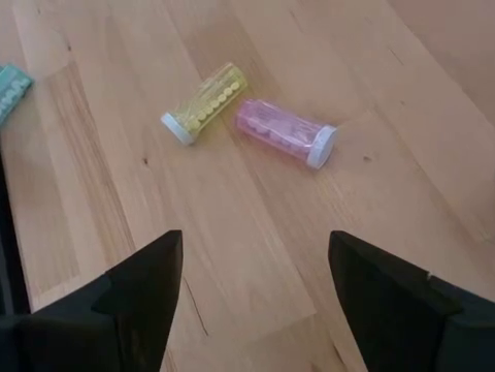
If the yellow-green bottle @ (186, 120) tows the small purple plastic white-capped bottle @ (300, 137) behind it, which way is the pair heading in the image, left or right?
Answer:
Left
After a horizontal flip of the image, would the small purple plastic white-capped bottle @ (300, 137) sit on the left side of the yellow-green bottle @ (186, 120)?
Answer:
Yes
